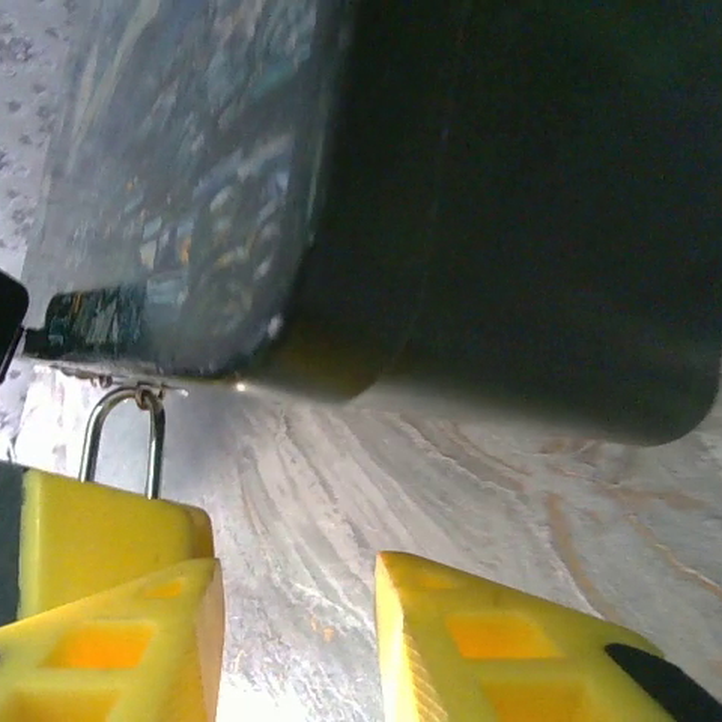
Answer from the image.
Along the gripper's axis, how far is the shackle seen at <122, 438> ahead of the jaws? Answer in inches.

around 9.6 in

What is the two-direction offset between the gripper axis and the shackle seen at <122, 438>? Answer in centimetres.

10.7 cm left / 12.8 cm down

